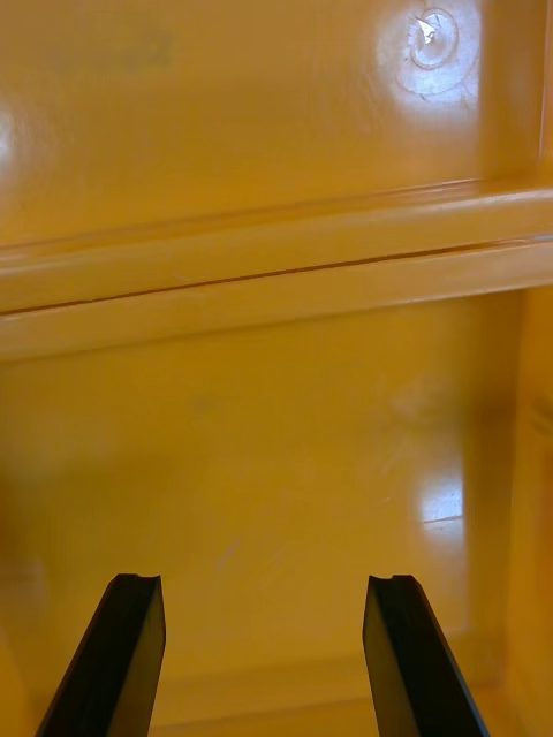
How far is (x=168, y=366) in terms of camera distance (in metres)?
0.217

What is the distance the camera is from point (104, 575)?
0.252 meters

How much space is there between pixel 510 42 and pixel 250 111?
0.109 m

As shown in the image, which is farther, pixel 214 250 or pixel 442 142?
pixel 442 142

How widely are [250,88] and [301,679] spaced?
0.329m

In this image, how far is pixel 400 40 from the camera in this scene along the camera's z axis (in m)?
0.180

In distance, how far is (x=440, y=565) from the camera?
0.264m

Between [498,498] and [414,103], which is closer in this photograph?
[414,103]

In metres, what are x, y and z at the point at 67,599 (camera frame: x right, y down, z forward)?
(-0.113, 0.131, 0.256)

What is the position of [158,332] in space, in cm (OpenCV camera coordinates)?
(-3.5, -1.2, 14.7)

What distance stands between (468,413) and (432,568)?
0.099m

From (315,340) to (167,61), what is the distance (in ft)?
0.428

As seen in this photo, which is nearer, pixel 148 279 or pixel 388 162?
pixel 148 279

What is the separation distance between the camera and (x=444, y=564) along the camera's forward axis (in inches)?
10.40

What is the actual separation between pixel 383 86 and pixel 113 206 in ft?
0.402

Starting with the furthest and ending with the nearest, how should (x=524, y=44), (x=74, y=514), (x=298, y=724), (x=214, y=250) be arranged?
1. (x=298, y=724)
2. (x=74, y=514)
3. (x=524, y=44)
4. (x=214, y=250)

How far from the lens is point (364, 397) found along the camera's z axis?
0.228 meters

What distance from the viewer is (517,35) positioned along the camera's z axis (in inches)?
7.17

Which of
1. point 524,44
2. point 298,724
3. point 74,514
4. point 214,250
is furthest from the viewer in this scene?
point 298,724

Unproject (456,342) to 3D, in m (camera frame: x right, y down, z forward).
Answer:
(0.093, -0.013, 0.222)

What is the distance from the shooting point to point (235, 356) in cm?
21.7

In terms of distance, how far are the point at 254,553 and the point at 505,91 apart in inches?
9.93

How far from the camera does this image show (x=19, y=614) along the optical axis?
10.11 inches
